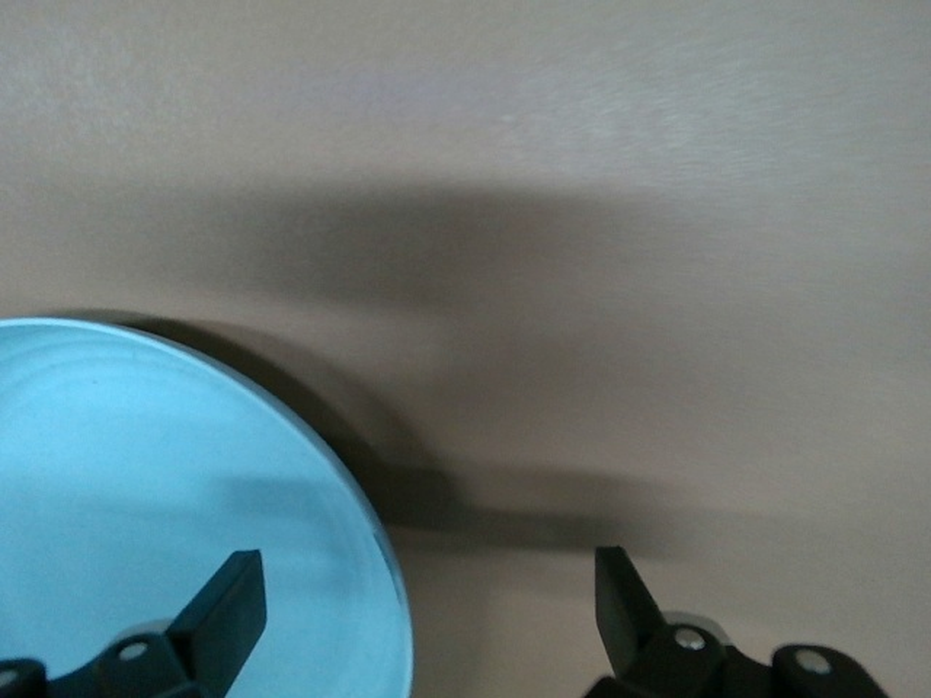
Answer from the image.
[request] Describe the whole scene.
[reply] A round, light blue dish, partly cut off by the left edge, sits on a plain greyish-beige surface. Two black gripper fingers with metal screws reach in from the bottom, the left one in front of the dish. Soft, dark shadows fall across the surface.
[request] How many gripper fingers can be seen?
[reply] Two gripper fingers can be seen.
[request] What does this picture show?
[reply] It shows a black gripper above a plain greyish-beige surface, with part of a round, light blue dish at the lower left.
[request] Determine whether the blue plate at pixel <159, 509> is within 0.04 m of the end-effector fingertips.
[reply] No.
